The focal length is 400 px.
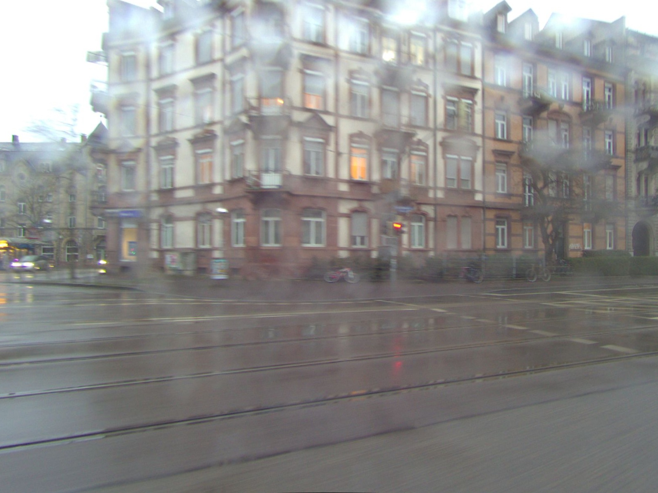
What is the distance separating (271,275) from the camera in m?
21.7

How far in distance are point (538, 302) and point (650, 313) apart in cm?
279

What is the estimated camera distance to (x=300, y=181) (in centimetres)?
2203

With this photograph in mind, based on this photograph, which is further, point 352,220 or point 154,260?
point 154,260

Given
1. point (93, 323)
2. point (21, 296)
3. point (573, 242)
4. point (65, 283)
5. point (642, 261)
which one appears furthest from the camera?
point (573, 242)

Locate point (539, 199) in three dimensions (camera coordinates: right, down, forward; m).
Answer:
(12.69, -2.75, 24.36)

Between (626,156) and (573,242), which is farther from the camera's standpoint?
(626,156)

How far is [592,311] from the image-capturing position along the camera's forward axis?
10373 millimetres

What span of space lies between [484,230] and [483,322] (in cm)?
1971

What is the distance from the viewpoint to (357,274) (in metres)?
20.8

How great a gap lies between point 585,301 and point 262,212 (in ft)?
50.8

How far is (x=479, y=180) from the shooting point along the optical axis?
27.1 metres

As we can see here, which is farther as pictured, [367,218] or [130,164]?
[130,164]

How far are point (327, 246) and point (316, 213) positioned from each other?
1.90m

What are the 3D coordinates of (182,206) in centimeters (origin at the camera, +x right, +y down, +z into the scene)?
(-923, -240, 2555)

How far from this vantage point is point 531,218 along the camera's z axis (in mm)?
29115

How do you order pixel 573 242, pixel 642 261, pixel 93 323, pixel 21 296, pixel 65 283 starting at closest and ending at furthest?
pixel 93 323 → pixel 65 283 → pixel 21 296 → pixel 642 261 → pixel 573 242

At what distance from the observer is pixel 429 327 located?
25.2 metres

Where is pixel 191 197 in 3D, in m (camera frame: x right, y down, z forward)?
(-8.54, -2.92, 25.17)

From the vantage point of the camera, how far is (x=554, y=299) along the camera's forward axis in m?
13.0

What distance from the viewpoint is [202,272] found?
24.7 meters

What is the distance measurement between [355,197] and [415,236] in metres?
4.89

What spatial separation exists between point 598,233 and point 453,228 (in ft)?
46.8
